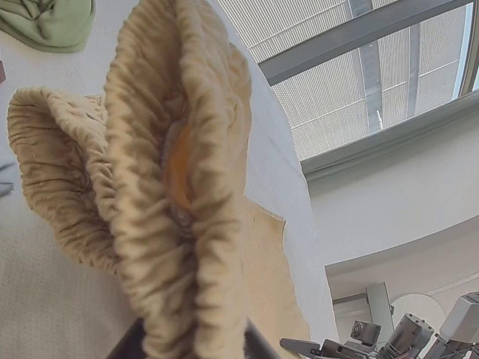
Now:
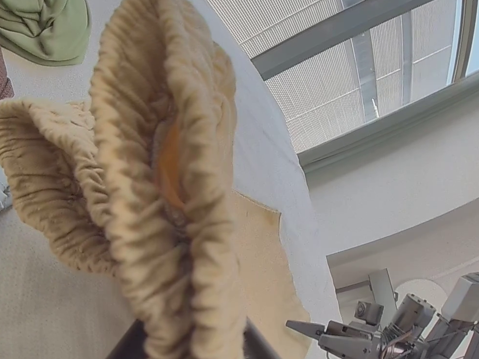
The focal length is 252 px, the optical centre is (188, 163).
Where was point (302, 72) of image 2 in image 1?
[308, 80]
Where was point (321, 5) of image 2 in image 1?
[330, 13]
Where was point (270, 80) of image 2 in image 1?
[276, 86]
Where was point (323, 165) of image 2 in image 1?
[324, 175]
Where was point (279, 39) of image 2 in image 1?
[287, 45]
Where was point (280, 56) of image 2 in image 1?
[287, 62]
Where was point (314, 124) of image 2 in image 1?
[317, 132]
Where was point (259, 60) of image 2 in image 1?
[266, 66]
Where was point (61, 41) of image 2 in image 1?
[61, 25]
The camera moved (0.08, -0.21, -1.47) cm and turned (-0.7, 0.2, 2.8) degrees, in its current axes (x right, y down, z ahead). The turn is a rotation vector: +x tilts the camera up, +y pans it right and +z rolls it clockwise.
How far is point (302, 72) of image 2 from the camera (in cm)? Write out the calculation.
Match in image 1: (308, 80)
Lens distortion: too large to triangulate
Depth by eye ≈ 146.6 cm
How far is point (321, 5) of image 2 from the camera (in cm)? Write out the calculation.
Match in image 1: (330, 13)
Lens distortion: too large to triangulate
Depth by eye ≈ 116.2 cm
